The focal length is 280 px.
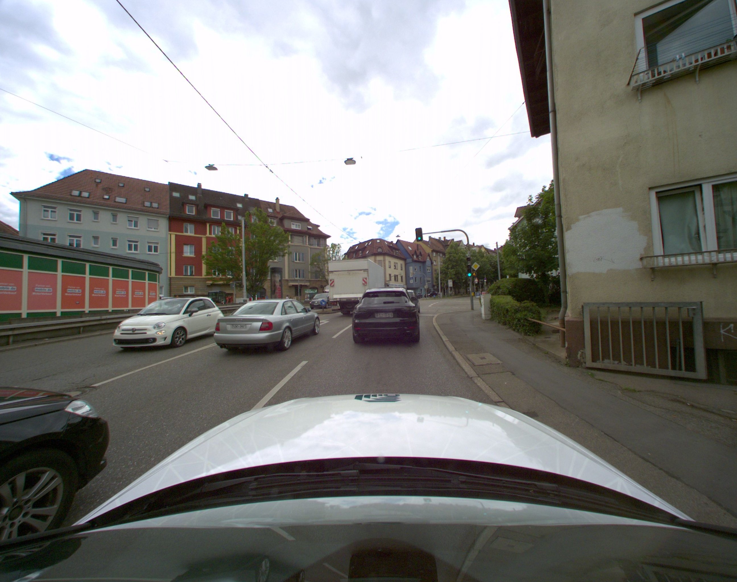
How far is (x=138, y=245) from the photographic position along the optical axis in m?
39.3

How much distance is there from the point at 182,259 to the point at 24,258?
3570 centimetres

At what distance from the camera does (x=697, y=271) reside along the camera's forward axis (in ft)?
13.8

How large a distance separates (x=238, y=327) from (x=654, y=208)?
27.9 feet

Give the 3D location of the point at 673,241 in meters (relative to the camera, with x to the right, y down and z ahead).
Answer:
(4.87, -0.76, 4.48)

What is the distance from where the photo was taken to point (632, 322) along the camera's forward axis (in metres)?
4.53

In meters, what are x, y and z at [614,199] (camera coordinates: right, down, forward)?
(4.16, -1.53, 4.77)

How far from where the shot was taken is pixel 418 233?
21467mm

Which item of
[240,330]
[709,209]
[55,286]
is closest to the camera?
[709,209]

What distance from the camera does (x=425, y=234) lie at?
21.4 metres

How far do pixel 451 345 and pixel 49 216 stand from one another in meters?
51.7

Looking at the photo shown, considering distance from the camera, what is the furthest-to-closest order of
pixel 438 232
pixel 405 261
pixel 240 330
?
1. pixel 405 261
2. pixel 438 232
3. pixel 240 330

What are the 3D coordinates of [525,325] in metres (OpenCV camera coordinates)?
(4.04, 0.94, 7.33)

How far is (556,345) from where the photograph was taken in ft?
19.3

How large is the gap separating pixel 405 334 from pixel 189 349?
6.10 metres

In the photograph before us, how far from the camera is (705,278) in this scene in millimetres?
4176

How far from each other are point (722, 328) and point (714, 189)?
2.09 m

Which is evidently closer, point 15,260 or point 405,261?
point 15,260

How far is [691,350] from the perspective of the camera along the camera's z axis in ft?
13.3

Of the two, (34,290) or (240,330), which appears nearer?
(240,330)

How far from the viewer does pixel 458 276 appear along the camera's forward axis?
62.3 m

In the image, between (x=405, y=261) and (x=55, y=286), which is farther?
(x=405, y=261)

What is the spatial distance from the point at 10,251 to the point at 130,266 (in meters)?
5.09
